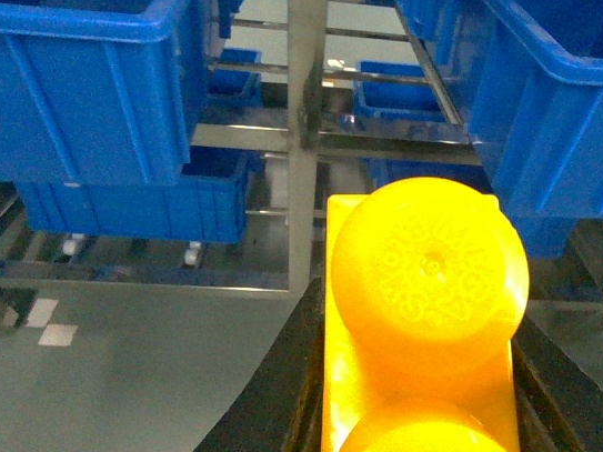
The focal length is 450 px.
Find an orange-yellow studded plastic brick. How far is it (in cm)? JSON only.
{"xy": [429, 274], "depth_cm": 6.5}
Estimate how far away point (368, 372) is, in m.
0.07
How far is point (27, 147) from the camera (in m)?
0.39
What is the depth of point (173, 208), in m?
0.86
